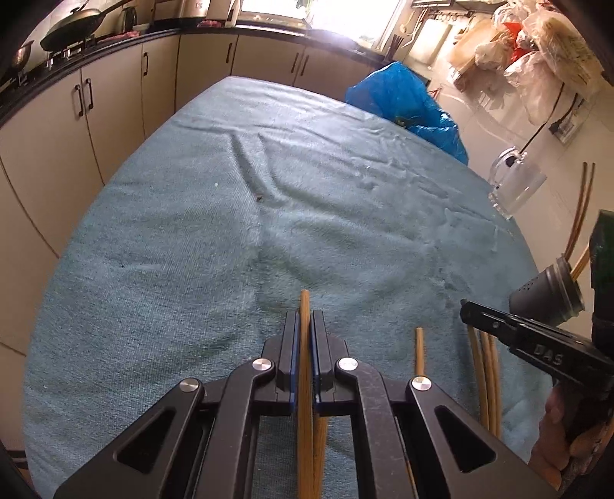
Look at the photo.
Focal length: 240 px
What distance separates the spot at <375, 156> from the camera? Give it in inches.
11 inches
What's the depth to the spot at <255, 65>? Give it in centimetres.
95 centimetres
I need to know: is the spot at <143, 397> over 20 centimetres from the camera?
no
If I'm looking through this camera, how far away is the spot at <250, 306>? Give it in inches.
5 inches
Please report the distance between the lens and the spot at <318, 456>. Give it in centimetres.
9 centimetres
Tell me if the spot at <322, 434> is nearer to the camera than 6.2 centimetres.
no
